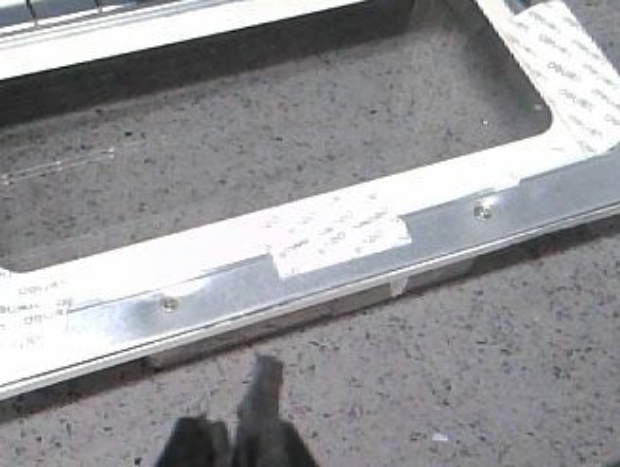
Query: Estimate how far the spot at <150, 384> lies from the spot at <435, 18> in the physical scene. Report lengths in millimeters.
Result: 215
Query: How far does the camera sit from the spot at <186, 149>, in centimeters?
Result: 38.7
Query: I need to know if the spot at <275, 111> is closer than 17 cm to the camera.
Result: Nope
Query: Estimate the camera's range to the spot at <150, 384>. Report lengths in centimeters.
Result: 32.3
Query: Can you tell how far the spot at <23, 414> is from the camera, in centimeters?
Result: 31.0
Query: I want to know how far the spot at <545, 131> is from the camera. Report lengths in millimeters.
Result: 367
